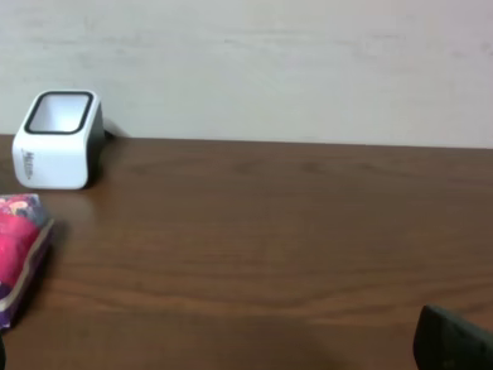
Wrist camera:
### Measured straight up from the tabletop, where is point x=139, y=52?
about 126 mm

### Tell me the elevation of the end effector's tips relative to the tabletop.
about 164 mm

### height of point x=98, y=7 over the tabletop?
about 181 mm

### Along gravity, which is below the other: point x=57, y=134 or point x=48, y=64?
point x=57, y=134

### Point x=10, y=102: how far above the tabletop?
about 53 mm

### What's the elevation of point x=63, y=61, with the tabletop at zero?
about 113 mm

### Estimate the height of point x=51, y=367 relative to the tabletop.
about 0 mm

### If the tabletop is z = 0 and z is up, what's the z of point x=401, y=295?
about 0 mm

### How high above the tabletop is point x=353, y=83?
about 87 mm

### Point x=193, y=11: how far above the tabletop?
about 177 mm

